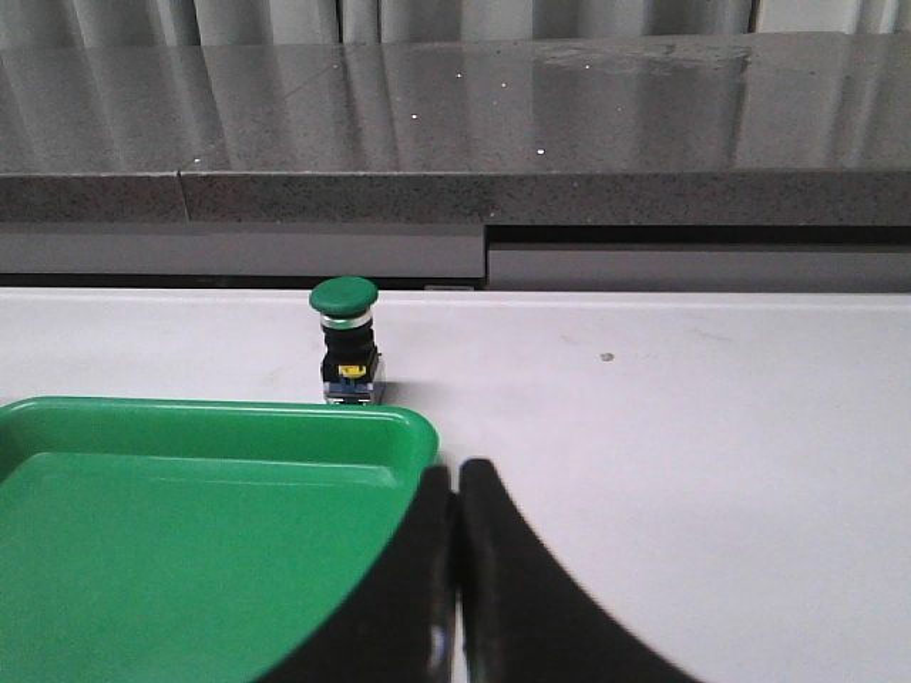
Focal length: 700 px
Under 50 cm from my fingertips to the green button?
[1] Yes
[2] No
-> [1] Yes
